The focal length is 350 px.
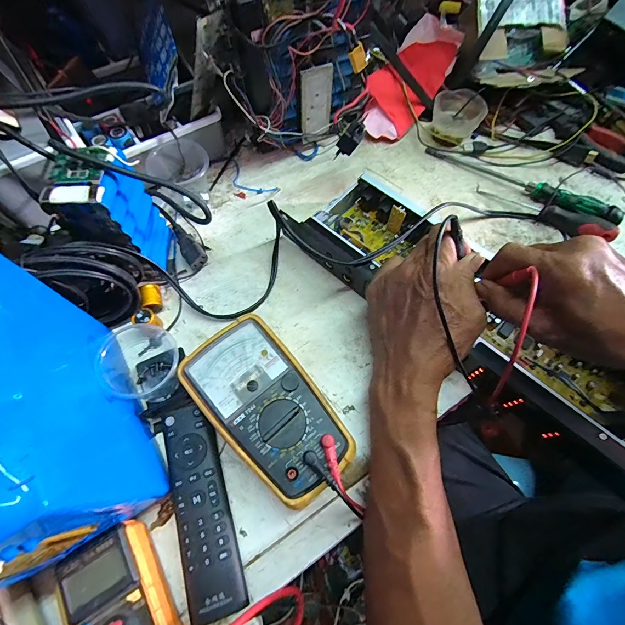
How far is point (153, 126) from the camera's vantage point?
41.2 cm

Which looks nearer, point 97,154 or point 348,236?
point 97,154

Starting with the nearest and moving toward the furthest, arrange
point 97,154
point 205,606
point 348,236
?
point 205,606 → point 97,154 → point 348,236

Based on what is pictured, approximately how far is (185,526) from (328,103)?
0.474 m

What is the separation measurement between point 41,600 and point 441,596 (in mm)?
307

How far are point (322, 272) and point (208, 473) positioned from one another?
0.234 meters

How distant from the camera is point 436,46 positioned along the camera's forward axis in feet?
1.529

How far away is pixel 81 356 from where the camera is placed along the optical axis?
0.899 feet

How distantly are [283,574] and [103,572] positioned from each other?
0.443ft

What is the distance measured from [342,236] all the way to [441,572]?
29.9 cm

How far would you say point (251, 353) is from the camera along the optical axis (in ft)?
1.043

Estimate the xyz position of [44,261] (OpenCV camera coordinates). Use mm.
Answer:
(-224, -43, 289)

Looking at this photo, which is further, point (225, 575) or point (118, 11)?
point (118, 11)

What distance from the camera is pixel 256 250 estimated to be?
0.416m

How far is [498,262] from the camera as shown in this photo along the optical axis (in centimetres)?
28.1

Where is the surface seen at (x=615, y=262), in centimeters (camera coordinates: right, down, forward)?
(20.8, -3.4, 23.7)

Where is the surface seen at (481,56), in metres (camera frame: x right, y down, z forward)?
(0.222, -0.336, 0.454)

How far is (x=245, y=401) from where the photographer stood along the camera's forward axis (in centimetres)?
30.0

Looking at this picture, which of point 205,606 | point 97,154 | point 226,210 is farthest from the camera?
point 226,210

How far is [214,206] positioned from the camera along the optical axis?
44.2cm

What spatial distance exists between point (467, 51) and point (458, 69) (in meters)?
0.024

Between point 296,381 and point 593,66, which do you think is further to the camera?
point 593,66

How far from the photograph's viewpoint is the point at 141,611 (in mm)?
250
